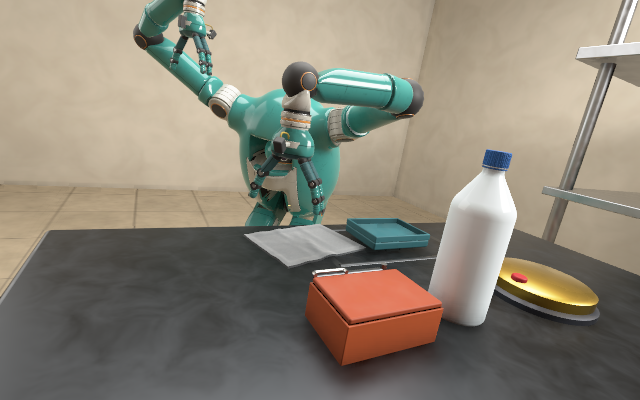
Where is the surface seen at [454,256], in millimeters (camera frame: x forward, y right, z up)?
(478, 196, -82)

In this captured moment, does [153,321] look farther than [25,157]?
No

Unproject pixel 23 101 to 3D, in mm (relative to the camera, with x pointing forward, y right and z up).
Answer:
(2948, -2668, 886)

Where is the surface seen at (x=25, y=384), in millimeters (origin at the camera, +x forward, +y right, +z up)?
(292, -262, -164)

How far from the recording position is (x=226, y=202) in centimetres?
357.6

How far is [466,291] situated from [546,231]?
147.5 centimetres

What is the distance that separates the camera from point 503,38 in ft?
12.135

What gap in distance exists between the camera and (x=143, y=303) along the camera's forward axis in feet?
1.402

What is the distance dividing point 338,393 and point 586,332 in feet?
1.492

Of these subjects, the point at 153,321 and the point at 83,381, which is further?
the point at 153,321

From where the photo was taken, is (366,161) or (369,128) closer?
(369,128)

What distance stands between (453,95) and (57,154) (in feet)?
14.839

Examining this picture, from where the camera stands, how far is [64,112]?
310.1 cm

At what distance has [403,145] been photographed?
5.075 metres

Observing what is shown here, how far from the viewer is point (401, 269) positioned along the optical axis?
656 millimetres

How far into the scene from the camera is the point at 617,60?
137.6cm

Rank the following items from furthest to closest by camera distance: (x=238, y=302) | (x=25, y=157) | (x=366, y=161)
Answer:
(x=366, y=161)
(x=25, y=157)
(x=238, y=302)

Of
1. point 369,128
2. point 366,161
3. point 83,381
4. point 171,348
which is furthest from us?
point 366,161

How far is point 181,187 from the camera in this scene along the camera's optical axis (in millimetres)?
3771

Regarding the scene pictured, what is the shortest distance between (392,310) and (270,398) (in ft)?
0.541

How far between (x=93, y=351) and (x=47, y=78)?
3.685 metres

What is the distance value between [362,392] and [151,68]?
3.772 m

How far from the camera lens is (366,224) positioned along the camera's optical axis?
2.678 ft
